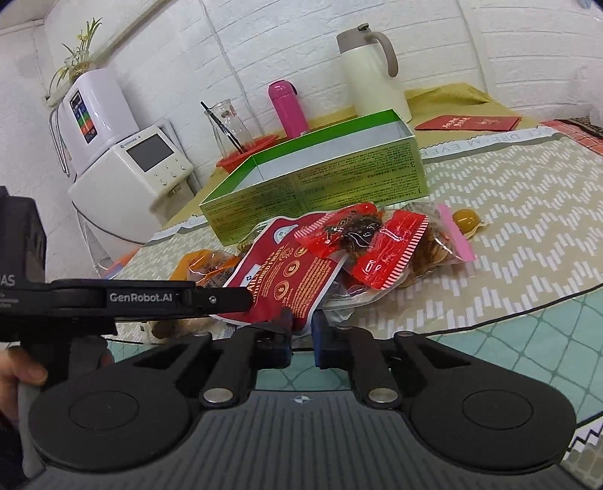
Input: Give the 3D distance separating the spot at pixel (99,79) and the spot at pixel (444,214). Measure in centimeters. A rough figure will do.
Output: 101 cm
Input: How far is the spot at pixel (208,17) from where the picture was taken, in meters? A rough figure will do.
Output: 0.61 m
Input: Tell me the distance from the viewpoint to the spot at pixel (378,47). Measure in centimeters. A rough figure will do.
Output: 52 cm
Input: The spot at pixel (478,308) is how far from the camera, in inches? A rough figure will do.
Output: 6 in
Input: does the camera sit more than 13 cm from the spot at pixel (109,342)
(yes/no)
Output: yes
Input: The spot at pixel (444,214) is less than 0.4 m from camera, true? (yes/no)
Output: yes
